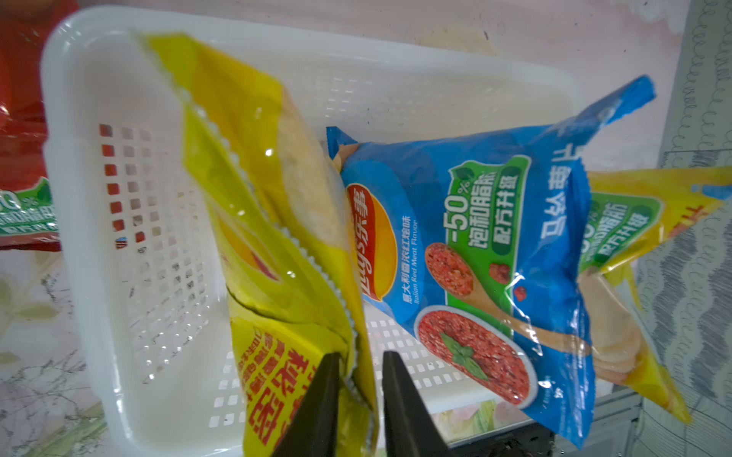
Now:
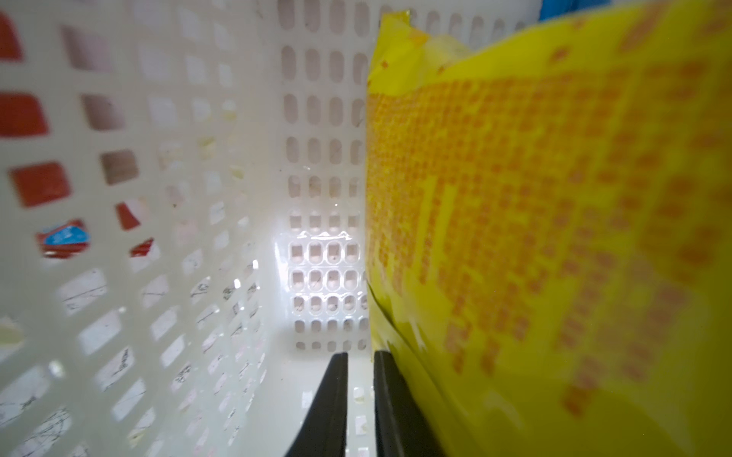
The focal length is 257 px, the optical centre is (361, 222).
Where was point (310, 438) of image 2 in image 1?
on the gripper
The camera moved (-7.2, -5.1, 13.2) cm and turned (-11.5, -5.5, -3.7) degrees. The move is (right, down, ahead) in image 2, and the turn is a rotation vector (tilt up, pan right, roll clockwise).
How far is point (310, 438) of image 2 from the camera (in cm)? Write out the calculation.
Same point in image 1: it moves with the camera, so can't triangulate
Depth by eye ≈ 5.9 cm
